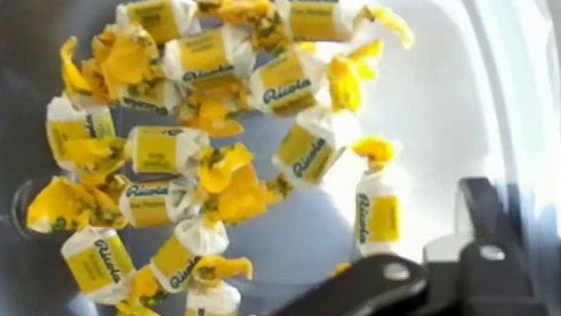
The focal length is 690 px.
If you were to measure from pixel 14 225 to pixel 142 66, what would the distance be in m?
0.06

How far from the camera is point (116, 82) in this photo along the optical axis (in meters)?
0.19

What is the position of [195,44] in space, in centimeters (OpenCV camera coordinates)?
(-2.1, -2.9, 18.3)

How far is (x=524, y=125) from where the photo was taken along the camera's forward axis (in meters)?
0.15

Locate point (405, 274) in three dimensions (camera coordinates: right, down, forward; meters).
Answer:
(0.022, 0.020, 0.118)

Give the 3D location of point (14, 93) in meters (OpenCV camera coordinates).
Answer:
(-0.072, -0.018, 0.202)

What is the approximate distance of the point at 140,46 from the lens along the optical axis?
185 millimetres

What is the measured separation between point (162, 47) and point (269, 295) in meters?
0.08

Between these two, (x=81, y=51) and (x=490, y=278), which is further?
(x=81, y=51)

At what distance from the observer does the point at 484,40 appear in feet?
0.51

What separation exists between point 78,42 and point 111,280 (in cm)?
6.7

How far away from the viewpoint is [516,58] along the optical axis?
0.488 feet

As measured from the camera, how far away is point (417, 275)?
11.8 centimetres

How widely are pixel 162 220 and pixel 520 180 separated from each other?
0.323ft

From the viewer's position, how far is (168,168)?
0.625 feet

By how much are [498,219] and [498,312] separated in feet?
0.15

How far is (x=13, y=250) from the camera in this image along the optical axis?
205mm

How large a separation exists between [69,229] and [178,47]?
65 millimetres

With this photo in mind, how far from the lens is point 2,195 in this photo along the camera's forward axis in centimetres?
20.4

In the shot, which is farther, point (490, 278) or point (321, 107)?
point (321, 107)

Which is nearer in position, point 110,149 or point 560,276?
point 560,276
